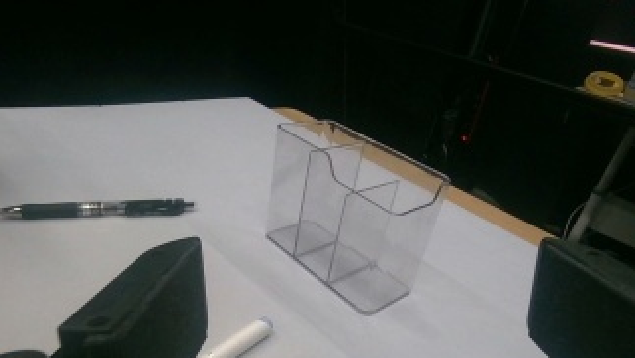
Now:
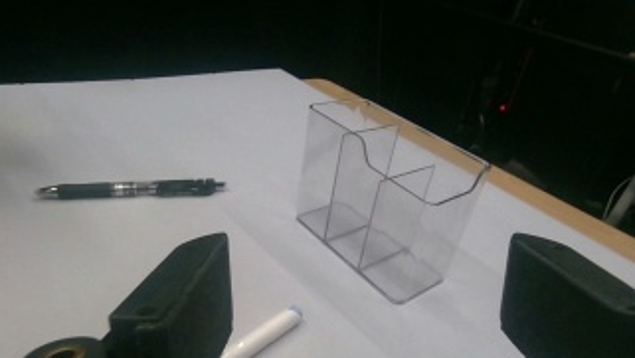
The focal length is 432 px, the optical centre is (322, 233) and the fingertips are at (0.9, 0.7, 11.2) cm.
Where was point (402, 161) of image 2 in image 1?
[368, 176]
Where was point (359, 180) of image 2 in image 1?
[326, 195]
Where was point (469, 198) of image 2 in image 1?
[431, 210]
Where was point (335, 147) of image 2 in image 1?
[303, 164]
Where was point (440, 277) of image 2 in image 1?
[406, 289]
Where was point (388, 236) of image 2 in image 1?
[356, 251]
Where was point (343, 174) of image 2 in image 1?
[311, 190]
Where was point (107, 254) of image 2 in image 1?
[72, 271]
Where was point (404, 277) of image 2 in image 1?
[372, 290]
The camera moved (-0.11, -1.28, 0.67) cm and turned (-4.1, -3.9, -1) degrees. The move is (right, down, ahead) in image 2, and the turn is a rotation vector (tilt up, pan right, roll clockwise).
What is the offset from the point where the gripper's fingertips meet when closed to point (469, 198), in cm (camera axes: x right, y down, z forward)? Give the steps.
Same point in image 1: (431, 210)
Lens distortion: small
With the camera's turn undone = (431, 210) rotated by (4.1, 3.9, 1) degrees = (464, 180)
Disparity in y = 180 - 198 = -18 px
Pixels from centre = 180 - 233 = -53 px
Depth = (focal length · move down - pixels from centre · move ahead) / disparity = (432 · (-1.28) - (-53) · 0.67) / (-18) = (-552.96 - (-35.51)) / (-18) = -517.45 / (-18) = 28.7 cm
Right of the camera = (x - centre x) · depth / focal length = (469 - 322) · 28.7 / 432 = 9.8 cm
Down from the camera = (y - centre y) · depth / focal length = (198 - 233) · 28.7 / 432 = -2.3 cm
From the fingertips = (right, down, depth) - fingertips = (9.8, -2.3, 28.7) - (0.9, 0.7, 11.2) = (8.9, -3.0, 17.5) cm
Between the fingers? no
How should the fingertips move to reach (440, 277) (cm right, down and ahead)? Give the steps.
Same point in image 1: (406, 289)
Lens distortion: small
With the camera's turn undone = (406, 289) rotated by (4.1, 3.9, 1) degrees = (436, 260)
Disparity in y = 260 - 277 = -17 px
Pixels from centre = 260 - 233 = 27 px
Depth = (focal length · move down - pixels from centre · move ahead) / disparity = (432 · (-1.28) - 27 · 0.67) / (-17) = (-552.96 - 18.09) / (-17) = -571.05 / (-17) = 33.6 cm
Right of the camera = (x - centre x) · depth / focal length = (440 - 322) · 33.6 / 432 = 9.2 cm
Down from the camera = (y - centre y) · depth / focal length = (277 - 233) · 33.6 / 432 = 3.4 cm
From the fingertips = (right, down, depth) - fingertips = (9.2, 3.4, 33.6) - (0.9, 0.7, 11.2) = (8.3, 2.7, 22.4) cm
Between the fingers? no
